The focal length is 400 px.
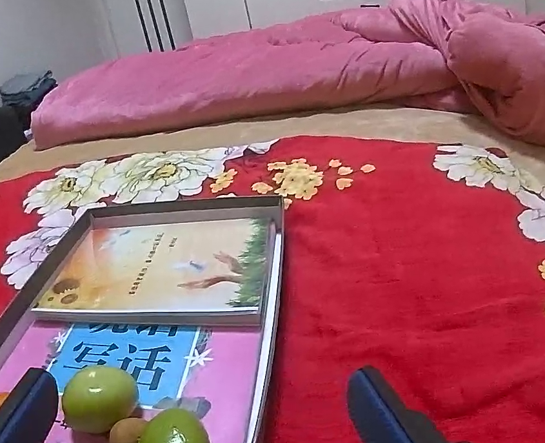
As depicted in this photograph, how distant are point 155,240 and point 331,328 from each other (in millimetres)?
206

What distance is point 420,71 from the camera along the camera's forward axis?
68.6cm

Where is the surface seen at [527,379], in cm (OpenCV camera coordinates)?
(17.0, 9.3, 20.2)

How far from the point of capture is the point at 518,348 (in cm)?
22.3

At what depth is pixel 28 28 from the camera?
212.2 centimetres

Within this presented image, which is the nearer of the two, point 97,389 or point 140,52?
point 97,389

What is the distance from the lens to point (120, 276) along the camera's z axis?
1.106 ft

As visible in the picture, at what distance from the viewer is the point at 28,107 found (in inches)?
65.14

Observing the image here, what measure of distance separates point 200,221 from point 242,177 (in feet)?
0.324

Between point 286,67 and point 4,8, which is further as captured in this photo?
point 4,8

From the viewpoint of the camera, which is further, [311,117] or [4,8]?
[4,8]

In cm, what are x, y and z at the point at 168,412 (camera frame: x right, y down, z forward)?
(-5.3, 10.0, 18.6)

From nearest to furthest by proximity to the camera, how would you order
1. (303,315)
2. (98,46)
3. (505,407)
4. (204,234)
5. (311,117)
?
1. (505,407)
2. (303,315)
3. (204,234)
4. (311,117)
5. (98,46)

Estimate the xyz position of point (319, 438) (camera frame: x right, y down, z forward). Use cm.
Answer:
(3.1, 12.1, 20.0)

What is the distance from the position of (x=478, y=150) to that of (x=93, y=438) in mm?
529

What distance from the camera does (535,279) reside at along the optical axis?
269 mm

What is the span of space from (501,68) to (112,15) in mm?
3387

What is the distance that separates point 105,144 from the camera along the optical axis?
0.729m

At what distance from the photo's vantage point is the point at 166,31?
305.5cm

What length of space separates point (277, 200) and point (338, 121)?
1.080ft

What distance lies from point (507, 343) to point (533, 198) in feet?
0.704

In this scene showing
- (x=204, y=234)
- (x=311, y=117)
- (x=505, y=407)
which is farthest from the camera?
(x=311, y=117)

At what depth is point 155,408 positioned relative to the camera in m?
0.226
